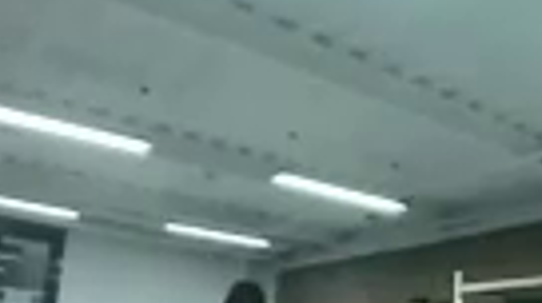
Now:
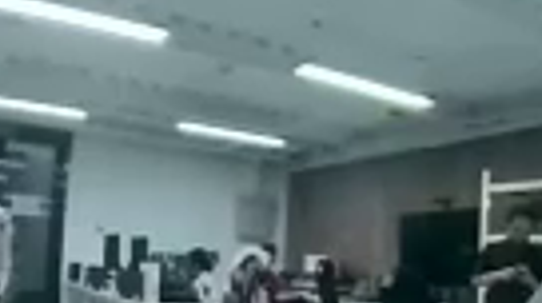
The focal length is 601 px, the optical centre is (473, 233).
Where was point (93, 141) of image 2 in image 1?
[87, 239]
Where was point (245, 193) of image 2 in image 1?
[233, 291]
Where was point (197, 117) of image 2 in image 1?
[185, 219]
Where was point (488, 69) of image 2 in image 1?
[456, 175]
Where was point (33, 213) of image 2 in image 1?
out of view
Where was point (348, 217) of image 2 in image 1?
out of view
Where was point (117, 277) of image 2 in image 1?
out of view
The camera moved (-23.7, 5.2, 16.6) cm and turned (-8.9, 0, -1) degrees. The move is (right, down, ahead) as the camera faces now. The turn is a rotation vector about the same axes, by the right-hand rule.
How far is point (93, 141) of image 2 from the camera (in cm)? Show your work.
In image 1: (87, 239)
Lens distortion: too large to triangulate
Estimated depth ~ 486.7 cm
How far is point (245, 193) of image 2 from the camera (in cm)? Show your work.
In image 1: (233, 291)
Lens distortion: too large to triangulate
Estimated depth ~ 548.7 cm
